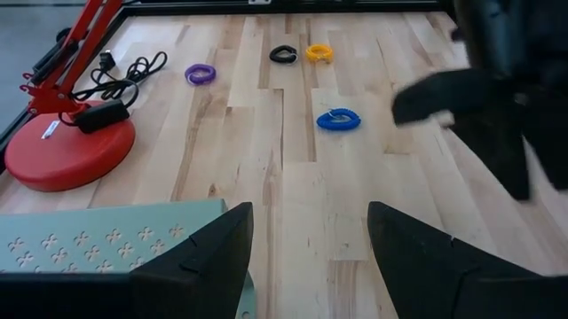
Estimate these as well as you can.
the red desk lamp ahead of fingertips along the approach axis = 10 inches.
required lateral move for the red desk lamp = Left.
